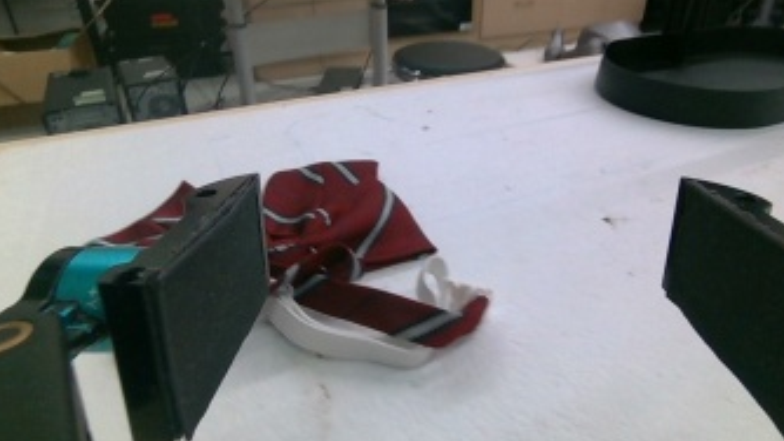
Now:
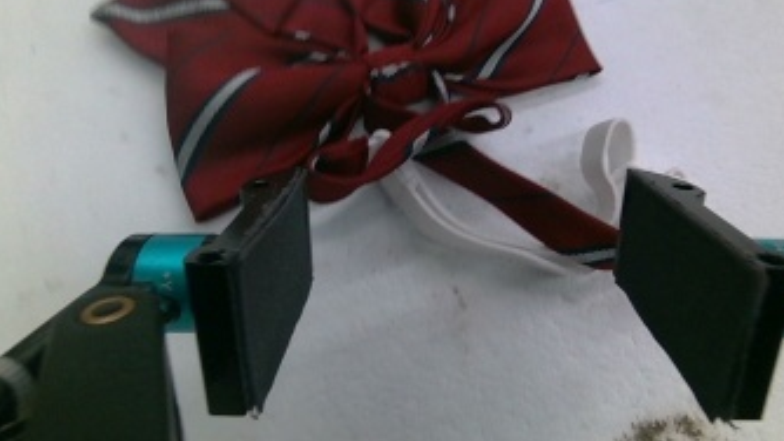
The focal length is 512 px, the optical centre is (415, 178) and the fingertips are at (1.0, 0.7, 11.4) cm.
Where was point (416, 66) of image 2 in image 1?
[300, 245]
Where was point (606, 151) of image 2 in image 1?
[428, 273]
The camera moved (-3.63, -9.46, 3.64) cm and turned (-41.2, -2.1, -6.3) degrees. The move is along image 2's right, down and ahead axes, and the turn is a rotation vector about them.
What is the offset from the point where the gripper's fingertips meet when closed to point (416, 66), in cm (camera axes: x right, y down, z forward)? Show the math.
Match in image 1: (300, 245)
Lens distortion: small
Corrected for the turn = (300, 245) rotated by (41.2, 2.1, 6.3) degrees = (315, -178)
Parallax in y = -178 − 66 = -244 px
Pixels from centre = -178 − 178 = -356 px
Depth = (focal length × move down − pixels from centre × move ahead) ÷ parallax = (512 × (-9.46) − (-356) × 3.64) ÷ (-244) = (-4843.52 − (-1295.84)) ÷ (-244) = -3547.68 ÷ (-244) = 14.5 cm
Right of the camera = (x − centre x) × depth ÷ focal length = (416 − 415) × 14.5 ÷ 512 = 0.0 cm
Down from the camera = (y − centre y) × depth ÷ focal length = (66 − 178) × 14.5 ÷ 512 = -3.2 cm
From the fingertips = (right, down, depth) − fingertips = (0.0, -3.2, 14.5) − (1.0, 0.7, 11.4) = (-1.0, -3.9, 3.1) cm
Between the fingers? no
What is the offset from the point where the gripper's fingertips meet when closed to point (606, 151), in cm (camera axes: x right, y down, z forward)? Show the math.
Match in image 1: (428, 273)
Lens distortion: small
Corrected for the turn = (428, 273) rotated by (41.2, 2.1, 6.3) degrees = (462, -123)
Parallax in y = -123 − 151 = -274 px
Pixels from centre = -123 − 178 = -301 px
Depth = (focal length × move down − pixels from centre × move ahead) ÷ parallax = (512 × (-9.46) − (-301) × 3.64) ÷ (-274) = (-4843.52 − (-1095.64)) ÷ (-274) = -3747.88 ÷ (-274) = 13.7 cm
Right of the camera = (x − centre x) × depth ÷ focal length = (606 − 415) × 13.7 ÷ 512 = 5.1 cm
Down from the camera = (y − centre y) × depth ÷ focal length = (151 − 178) × 13.7 ÷ 512 = -0.7 cm
From the fingertips = (right, down, depth) − fingertips = (5.1, -0.7, 13.7) − (1.0, 0.7, 11.4) = (4.1, -1.4, 2.3) cm
Between the fingers? no
